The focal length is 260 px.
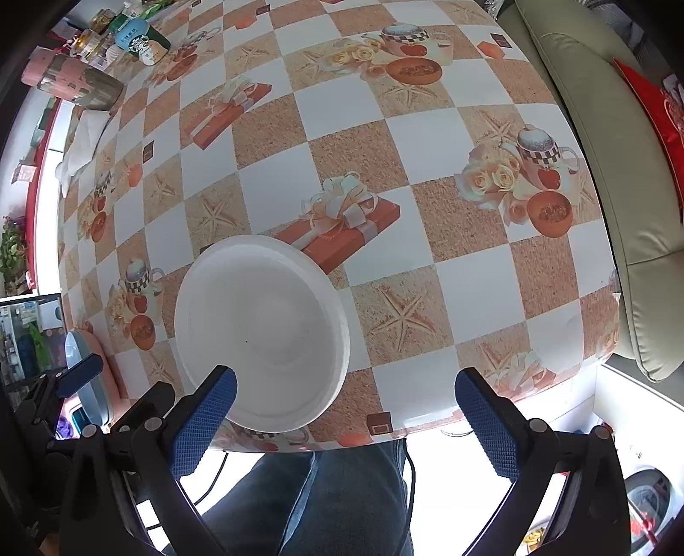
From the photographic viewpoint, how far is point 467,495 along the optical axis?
756 mm

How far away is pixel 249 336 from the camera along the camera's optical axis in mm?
204

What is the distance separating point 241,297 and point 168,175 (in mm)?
159

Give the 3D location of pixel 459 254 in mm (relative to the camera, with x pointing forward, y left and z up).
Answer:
(180, -85, 27)

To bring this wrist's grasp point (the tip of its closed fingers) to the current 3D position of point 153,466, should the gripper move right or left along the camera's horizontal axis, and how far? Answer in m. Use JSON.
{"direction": "left", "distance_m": 0.052}

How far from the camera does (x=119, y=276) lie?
0.764 ft

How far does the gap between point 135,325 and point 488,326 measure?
353mm

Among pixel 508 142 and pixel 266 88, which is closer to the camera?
pixel 508 142

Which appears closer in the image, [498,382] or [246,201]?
[498,382]

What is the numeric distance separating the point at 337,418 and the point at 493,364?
0.433 ft

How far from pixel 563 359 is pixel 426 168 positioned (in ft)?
0.65

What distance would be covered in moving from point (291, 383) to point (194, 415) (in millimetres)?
121

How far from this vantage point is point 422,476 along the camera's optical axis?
77.7cm

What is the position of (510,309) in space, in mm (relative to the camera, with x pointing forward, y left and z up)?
(175, -128, -14)

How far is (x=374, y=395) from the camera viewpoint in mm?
194

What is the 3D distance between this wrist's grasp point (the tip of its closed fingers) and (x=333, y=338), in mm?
21

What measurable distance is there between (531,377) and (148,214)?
15.71 inches

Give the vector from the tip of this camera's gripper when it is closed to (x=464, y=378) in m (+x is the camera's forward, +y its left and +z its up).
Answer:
(-0.033, -0.048, 0.001)

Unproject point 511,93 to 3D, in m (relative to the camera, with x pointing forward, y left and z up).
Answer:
(0.155, -0.155, 0.184)

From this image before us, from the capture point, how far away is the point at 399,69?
0.560ft

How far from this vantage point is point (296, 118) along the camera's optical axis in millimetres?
188

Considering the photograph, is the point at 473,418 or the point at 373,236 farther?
the point at 373,236

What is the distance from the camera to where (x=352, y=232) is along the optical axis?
0.625 feet

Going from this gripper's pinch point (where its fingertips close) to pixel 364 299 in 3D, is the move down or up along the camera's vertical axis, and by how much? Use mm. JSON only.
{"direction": "up", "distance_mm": 31}

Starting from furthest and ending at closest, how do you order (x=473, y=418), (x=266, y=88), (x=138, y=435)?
(x=266, y=88)
(x=473, y=418)
(x=138, y=435)

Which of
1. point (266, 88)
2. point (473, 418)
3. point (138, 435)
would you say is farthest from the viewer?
point (266, 88)

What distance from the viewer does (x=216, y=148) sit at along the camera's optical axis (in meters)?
0.20
